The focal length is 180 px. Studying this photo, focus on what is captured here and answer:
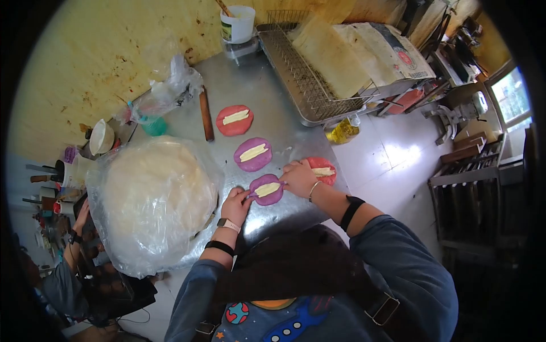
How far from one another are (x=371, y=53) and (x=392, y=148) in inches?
45.11

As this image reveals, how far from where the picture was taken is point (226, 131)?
0.566m

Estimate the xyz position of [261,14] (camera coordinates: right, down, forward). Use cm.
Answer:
(-4.1, -68.0, 54.9)

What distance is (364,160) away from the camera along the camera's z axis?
1370 millimetres

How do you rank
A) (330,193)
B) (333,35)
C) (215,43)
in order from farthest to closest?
(215,43)
(333,35)
(330,193)

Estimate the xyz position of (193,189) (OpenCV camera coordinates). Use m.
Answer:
(-0.232, 0.063, 0.484)

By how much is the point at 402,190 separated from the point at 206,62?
1818mm

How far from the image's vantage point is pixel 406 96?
3.288 ft

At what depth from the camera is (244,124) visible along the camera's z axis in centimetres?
57.4

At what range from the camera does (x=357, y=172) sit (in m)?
1.344

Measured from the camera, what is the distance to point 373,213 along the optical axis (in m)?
0.320

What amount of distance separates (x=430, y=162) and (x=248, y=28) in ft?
7.301

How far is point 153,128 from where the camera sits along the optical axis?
53.0cm

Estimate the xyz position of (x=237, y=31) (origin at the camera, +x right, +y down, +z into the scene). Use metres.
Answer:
(-0.116, -0.478, 0.466)

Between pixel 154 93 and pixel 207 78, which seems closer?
pixel 154 93

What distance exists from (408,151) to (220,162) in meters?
1.886

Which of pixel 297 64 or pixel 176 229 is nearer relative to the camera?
pixel 176 229

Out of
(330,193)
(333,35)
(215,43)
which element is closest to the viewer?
(330,193)

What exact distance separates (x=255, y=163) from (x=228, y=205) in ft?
0.501

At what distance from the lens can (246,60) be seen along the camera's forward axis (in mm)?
642

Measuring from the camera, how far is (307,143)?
565 millimetres

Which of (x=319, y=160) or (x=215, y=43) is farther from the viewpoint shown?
(x=215, y=43)

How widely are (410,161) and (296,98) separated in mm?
1627
